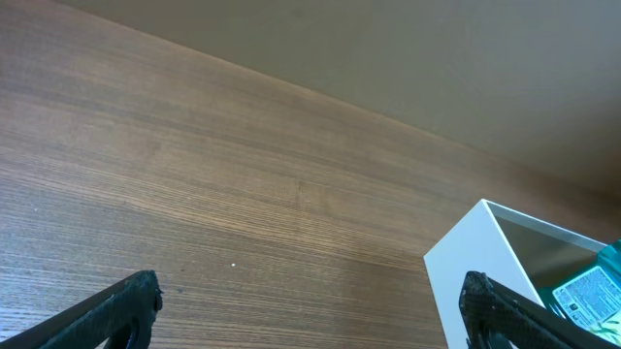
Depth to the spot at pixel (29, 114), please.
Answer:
0.306 m
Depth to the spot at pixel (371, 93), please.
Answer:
0.625 m
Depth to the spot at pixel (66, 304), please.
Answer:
0.202 m
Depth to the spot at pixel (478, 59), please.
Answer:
0.591 m
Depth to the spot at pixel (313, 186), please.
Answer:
0.392 m
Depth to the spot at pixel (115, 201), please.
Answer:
0.272 m
